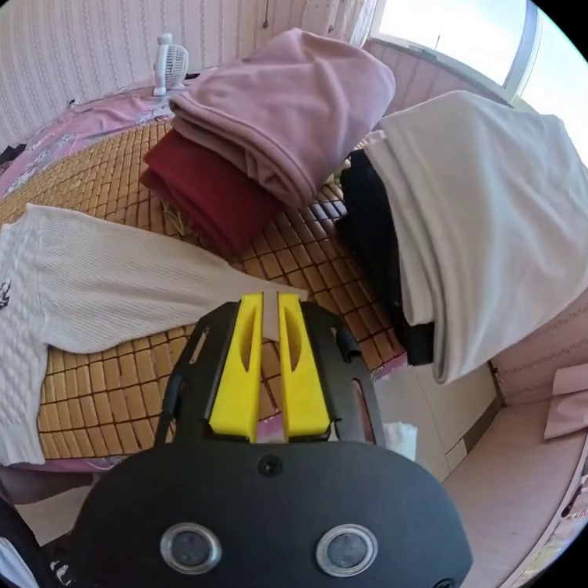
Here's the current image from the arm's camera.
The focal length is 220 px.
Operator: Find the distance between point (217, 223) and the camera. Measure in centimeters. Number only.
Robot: 23.7
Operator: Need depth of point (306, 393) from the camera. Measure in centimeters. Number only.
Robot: 6.8
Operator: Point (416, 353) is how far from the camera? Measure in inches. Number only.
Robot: 6.8
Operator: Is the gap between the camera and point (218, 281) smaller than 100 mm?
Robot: No
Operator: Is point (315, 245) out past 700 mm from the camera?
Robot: No
